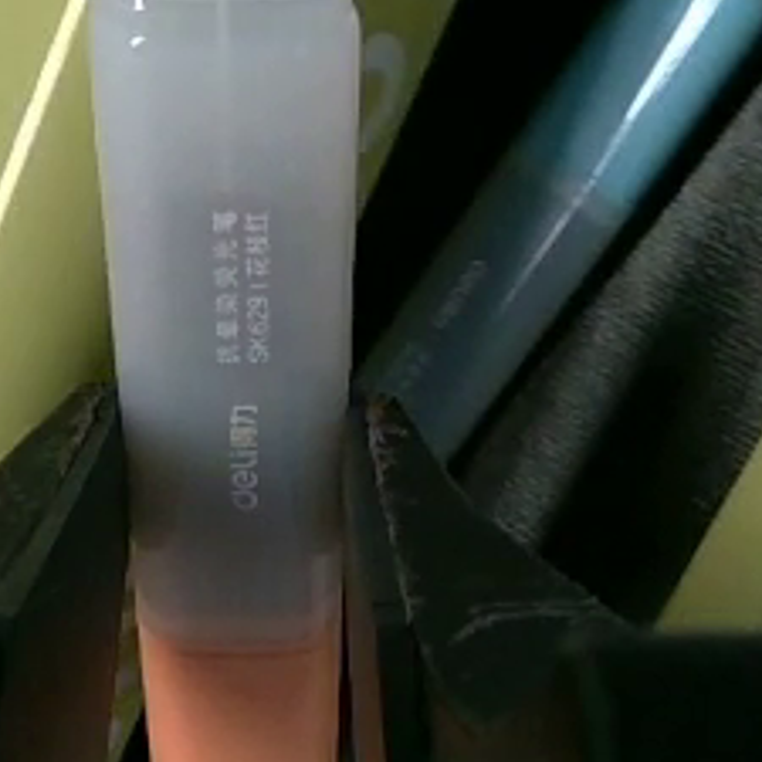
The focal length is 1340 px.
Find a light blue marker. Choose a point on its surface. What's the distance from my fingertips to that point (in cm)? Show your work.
Where the fingertips would meet: pixel (238, 423), depth ≈ 14.9 cm
Light blue marker: pixel (692, 15), depth ≈ 21.0 cm
Ahead = object depth - fingertip depth = 21.0 - 14.9 = 6.1 cm
Right of the fingertips ≈ 7.0 cm
Down from the fingertips ≈ -5.8 cm
Distance = sqrt(ahead^2 + right^2 + down^2) = sqrt(6.1^2 + 7.0^2 + (-5.8)^2) = 10.9 cm
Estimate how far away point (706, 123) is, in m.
0.221
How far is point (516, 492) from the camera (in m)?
0.238
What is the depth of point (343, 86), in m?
0.121
